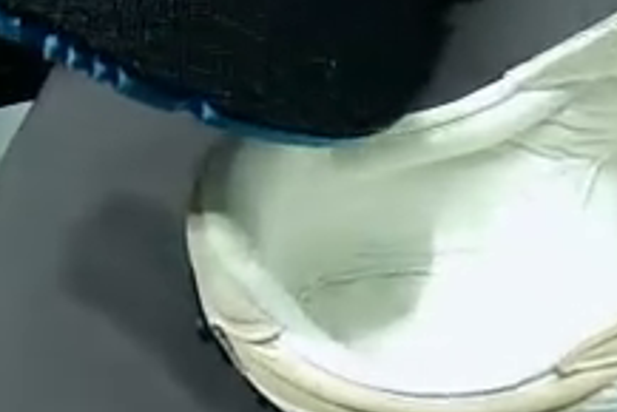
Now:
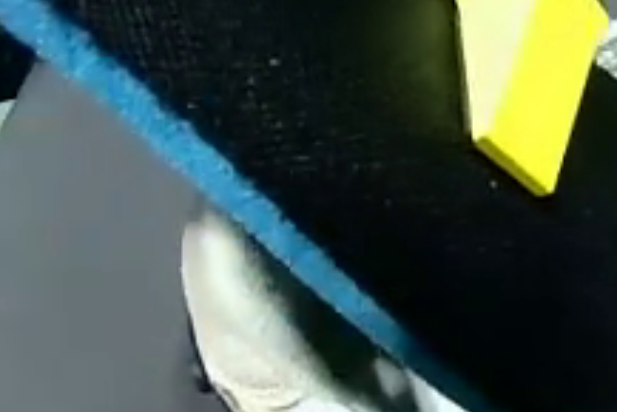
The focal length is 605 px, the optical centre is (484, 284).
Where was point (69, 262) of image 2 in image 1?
[85, 247]
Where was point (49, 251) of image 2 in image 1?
[66, 237]
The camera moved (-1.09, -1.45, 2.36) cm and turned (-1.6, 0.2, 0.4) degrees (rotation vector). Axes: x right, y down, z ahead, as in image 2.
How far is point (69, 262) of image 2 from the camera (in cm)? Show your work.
Match in image 1: (85, 247)
Lens distortion: too large to triangulate
Depth by eye ~ 22.6 cm
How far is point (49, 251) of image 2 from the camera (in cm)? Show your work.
Match in image 1: (66, 237)
Lens distortion: too large to triangulate
Depth by eye ~ 23.0 cm
